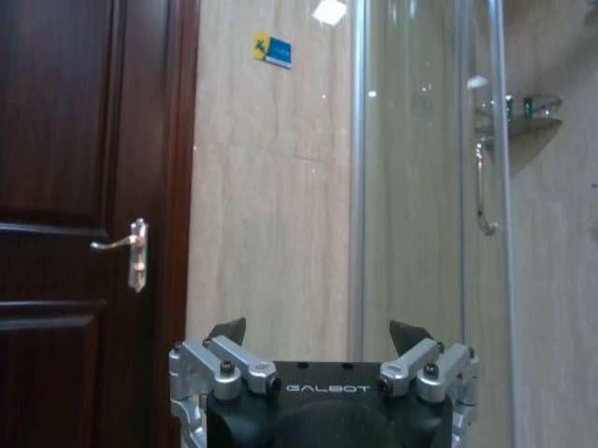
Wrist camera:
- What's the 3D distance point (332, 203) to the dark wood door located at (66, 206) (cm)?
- approx 72.7cm
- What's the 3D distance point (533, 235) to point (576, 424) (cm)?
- approx 54.6cm
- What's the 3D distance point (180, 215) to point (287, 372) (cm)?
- approx 70.6cm
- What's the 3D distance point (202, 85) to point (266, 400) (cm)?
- approx 83.0cm
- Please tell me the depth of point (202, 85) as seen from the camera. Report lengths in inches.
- It's roughly 32.9in from the lens.
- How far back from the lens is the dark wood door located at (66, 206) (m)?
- It's 0.765m away.
